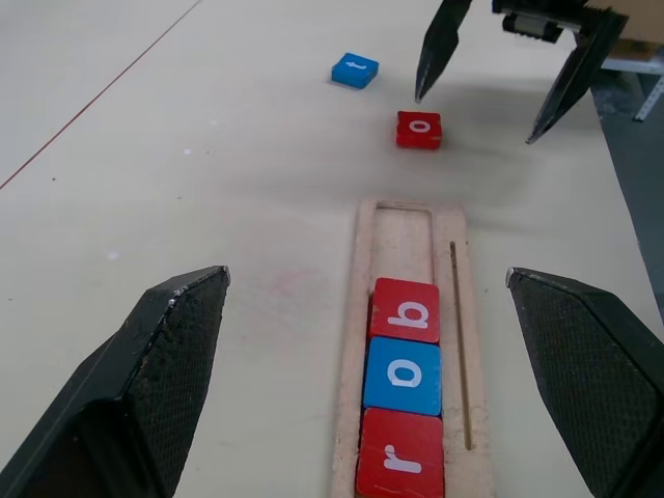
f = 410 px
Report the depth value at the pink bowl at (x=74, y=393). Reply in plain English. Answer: I'd need a view that shows the pink bowl, and this one doesn't.
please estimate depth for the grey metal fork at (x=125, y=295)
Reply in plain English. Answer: The camera can't see the grey metal fork from here.
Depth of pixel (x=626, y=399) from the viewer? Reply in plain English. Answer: The camera is separated from pixel (x=626, y=399) by 2.5 inches.
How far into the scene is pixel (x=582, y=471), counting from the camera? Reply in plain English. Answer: Seen from the camera, pixel (x=582, y=471) lies at a depth of 2.8 inches.
